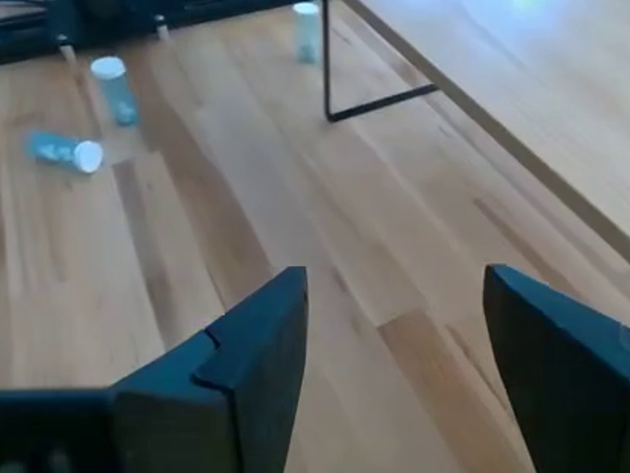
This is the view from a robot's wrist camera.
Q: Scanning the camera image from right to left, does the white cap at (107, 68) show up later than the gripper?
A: Yes.
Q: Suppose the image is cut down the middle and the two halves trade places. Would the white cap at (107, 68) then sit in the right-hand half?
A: Yes.
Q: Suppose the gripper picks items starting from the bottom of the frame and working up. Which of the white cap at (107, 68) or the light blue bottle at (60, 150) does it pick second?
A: The white cap.
